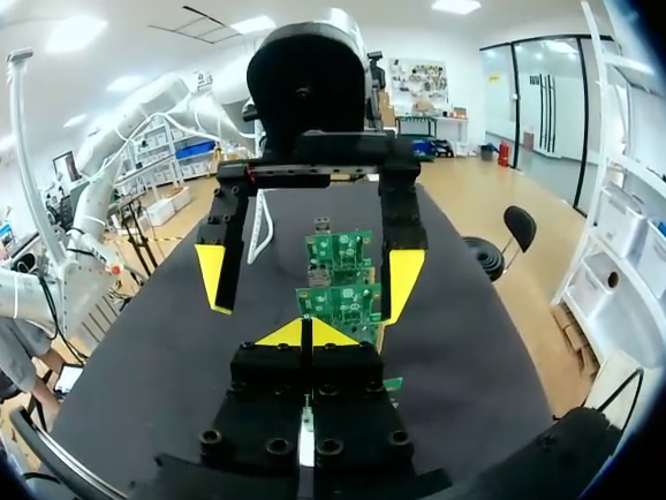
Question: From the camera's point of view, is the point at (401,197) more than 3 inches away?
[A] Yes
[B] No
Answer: A

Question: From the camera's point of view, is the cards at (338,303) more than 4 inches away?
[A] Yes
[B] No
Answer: A

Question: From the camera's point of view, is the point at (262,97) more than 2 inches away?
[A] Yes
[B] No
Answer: A

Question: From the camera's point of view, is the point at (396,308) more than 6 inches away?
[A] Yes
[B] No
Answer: B

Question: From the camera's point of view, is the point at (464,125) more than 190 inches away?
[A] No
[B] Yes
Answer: A

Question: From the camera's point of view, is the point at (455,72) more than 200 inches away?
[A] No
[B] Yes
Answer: A

